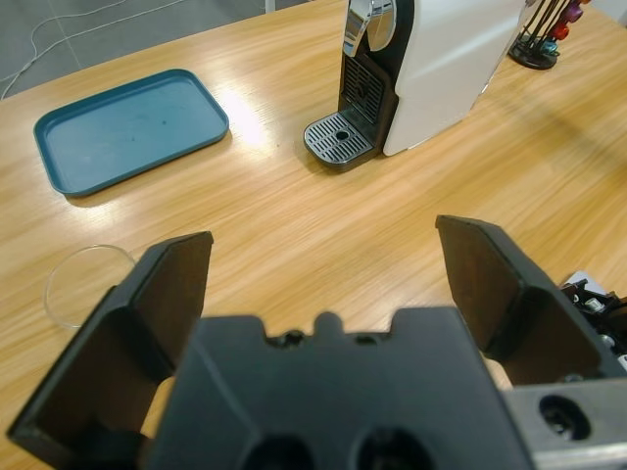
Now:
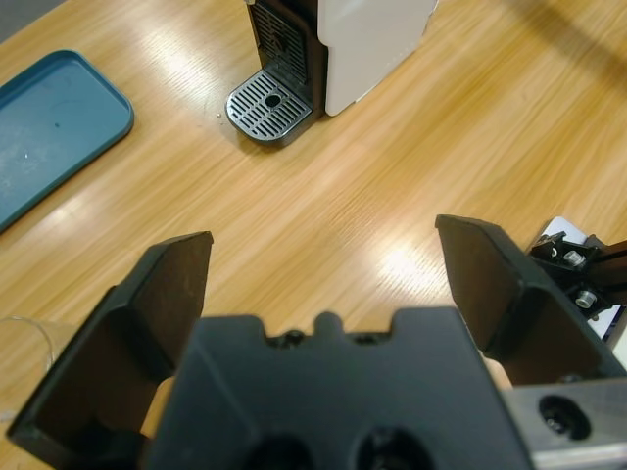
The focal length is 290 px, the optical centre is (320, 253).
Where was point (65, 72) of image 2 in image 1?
[178, 86]
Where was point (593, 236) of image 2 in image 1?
[612, 292]
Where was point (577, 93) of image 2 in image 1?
[602, 174]
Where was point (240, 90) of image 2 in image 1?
[317, 124]
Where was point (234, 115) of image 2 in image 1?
[309, 140]
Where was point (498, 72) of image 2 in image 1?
[532, 147]
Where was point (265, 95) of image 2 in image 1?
[336, 130]
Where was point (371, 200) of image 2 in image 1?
[412, 226]
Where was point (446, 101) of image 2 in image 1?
[485, 161]
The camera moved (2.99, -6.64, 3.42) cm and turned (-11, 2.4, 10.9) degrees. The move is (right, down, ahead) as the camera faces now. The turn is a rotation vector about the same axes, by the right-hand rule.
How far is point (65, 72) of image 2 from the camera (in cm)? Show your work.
In image 1: (178, 86)
Lens distortion: too large to triangulate
Depth ~ 35.9 cm
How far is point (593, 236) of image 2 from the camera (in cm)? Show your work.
In image 1: (612, 292)
Lens distortion: too large to triangulate
Depth ~ 32.2 cm
